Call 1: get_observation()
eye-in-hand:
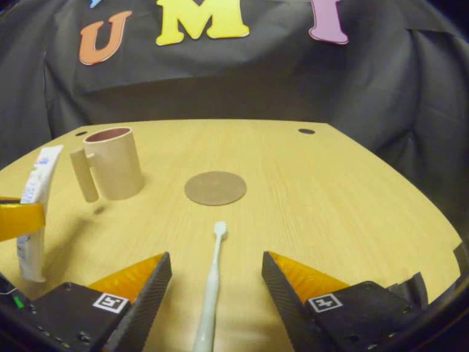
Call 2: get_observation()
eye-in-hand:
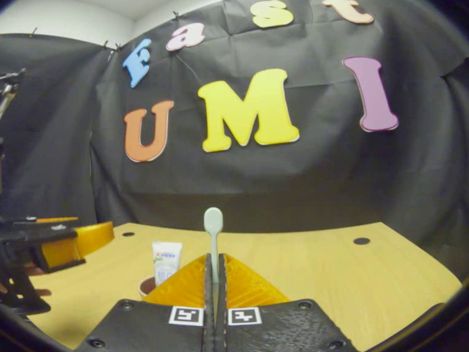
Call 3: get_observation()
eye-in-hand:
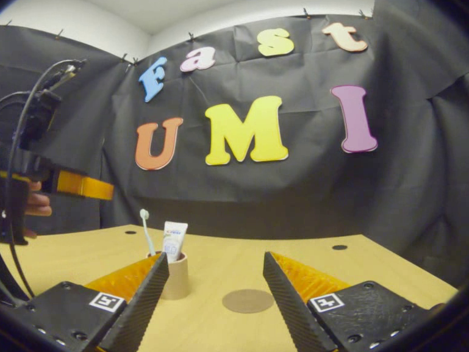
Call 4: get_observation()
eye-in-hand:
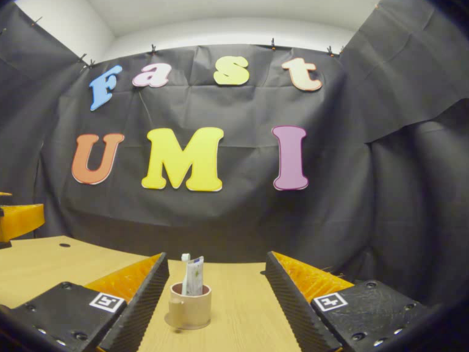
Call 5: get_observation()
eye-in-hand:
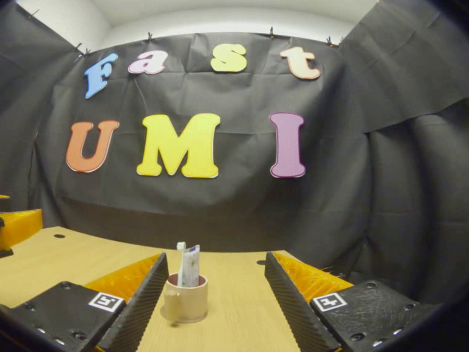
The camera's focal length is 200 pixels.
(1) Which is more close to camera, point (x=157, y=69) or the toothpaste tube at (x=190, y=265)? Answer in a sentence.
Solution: Point (x=157, y=69) and the toothpaste tube at (x=190, y=265) differ in depth, and the closer of them is the toothpaste tube at (x=190, y=265).
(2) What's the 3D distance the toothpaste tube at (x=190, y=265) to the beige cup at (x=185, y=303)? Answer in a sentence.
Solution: A straight line from the toothpaste tube at (x=190, y=265) to the beige cup at (x=185, y=303) would be 8.5 centimetres long.
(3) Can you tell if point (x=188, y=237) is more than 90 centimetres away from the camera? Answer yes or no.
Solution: no
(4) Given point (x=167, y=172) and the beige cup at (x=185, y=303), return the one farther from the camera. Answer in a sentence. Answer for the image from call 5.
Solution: Comparing the beige cup at (x=185, y=303) and point (x=167, y=172), the more distant object is point (x=167, y=172).
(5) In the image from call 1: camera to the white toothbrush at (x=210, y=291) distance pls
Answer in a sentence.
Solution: The white toothbrush at (x=210, y=291) is at a depth of 13.1 centimetres.
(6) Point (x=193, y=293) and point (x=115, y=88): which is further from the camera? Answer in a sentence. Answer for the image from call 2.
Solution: When point (x=193, y=293) and point (x=115, y=88) are compared by camera distance, the farther is point (x=115, y=88).
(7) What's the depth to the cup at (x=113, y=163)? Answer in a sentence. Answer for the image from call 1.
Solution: Along the camera's viewing axis, the cup at (x=113, y=163) is 21.5 centimetres out.
